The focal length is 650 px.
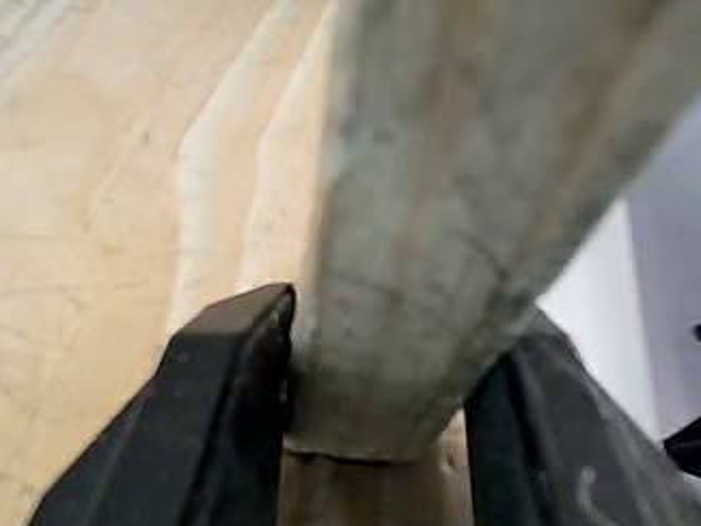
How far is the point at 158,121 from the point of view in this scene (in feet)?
0.465

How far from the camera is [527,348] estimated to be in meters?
0.071

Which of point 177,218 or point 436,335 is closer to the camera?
point 436,335

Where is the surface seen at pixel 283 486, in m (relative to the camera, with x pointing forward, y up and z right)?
(0.094, -0.032, -0.009)

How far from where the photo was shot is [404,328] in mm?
68

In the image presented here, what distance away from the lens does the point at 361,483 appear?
9.6cm

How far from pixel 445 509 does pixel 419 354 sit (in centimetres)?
3.6

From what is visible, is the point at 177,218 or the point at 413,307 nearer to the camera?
the point at 413,307

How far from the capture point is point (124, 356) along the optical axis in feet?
0.343

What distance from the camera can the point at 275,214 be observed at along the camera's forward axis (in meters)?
0.126

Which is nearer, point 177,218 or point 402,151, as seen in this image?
point 402,151

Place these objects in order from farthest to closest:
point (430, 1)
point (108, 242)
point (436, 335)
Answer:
point (108, 242), point (436, 335), point (430, 1)

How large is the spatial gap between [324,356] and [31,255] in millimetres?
68

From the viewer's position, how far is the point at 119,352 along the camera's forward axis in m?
0.105

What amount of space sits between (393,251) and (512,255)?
0.035 ft

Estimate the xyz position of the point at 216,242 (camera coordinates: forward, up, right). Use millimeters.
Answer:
(122, 4, -25)

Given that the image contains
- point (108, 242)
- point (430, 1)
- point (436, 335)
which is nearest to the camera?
point (430, 1)

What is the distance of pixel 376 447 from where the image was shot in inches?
3.59

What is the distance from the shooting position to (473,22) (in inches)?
1.90

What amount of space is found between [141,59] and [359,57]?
12.4 centimetres

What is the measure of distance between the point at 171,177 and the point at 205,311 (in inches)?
2.37

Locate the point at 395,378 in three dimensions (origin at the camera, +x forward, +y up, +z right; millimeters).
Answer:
(75, -13, 5)
